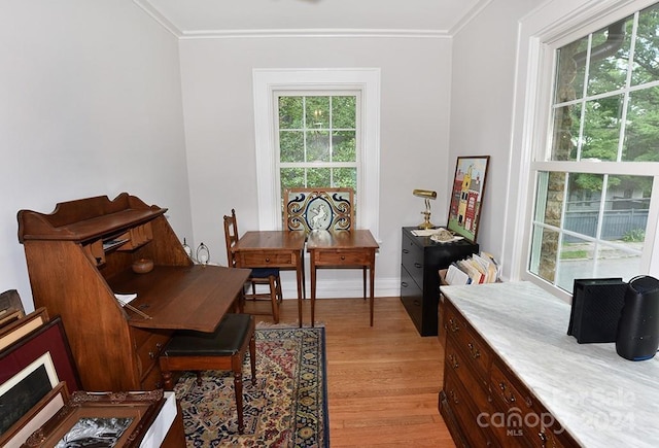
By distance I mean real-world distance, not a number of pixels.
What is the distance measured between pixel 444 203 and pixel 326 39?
187 cm

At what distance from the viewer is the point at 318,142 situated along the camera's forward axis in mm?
3340

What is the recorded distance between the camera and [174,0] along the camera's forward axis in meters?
2.37

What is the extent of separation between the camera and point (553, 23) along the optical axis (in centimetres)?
171

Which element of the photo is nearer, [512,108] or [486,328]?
[486,328]

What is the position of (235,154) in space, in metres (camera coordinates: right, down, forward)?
(-0.89, -0.65, 3.21)

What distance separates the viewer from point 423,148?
3258 millimetres

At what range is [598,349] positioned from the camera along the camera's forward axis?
4.02ft

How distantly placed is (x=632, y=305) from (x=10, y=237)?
235cm

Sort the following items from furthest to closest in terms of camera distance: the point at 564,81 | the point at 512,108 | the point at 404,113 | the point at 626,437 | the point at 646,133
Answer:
the point at 404,113 > the point at 512,108 > the point at 564,81 > the point at 646,133 > the point at 626,437

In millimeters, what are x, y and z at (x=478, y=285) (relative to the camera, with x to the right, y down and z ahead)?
(812, 337, 1848)

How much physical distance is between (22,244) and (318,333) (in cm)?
201

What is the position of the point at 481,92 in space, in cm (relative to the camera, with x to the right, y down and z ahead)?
(114, -99, 254)

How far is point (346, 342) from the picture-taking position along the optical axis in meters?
2.68

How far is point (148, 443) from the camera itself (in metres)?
1.12

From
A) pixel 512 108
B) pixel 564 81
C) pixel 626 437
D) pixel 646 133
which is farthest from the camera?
pixel 512 108

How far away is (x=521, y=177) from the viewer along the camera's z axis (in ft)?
6.74

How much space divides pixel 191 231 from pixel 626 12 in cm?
330

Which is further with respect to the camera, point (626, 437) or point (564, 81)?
point (564, 81)

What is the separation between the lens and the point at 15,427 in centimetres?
102

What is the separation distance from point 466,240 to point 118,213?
94.9 inches

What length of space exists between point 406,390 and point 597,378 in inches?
48.8

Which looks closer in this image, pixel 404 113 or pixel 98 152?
pixel 98 152
